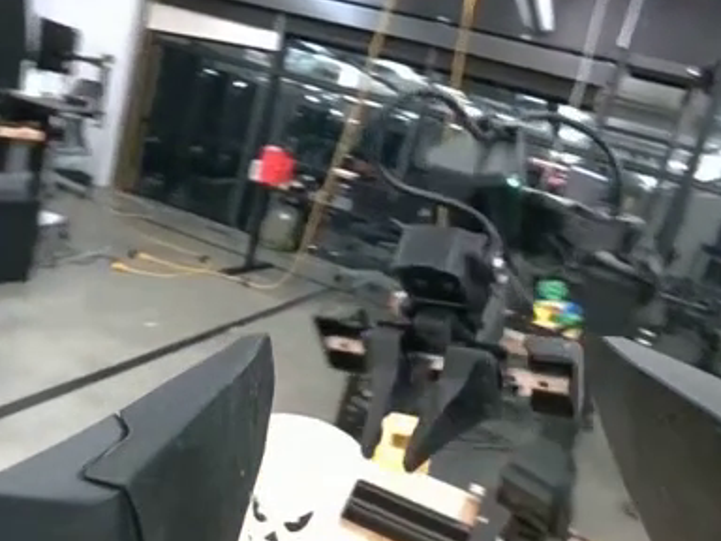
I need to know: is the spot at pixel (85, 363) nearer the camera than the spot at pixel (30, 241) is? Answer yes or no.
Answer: yes
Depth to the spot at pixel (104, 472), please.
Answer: about 6 cm
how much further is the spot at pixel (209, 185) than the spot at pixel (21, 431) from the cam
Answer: about 337 cm
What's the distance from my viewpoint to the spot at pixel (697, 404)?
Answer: about 8 cm
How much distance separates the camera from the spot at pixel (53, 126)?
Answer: about 398 cm
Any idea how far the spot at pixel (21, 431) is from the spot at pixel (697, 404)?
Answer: about 258 cm
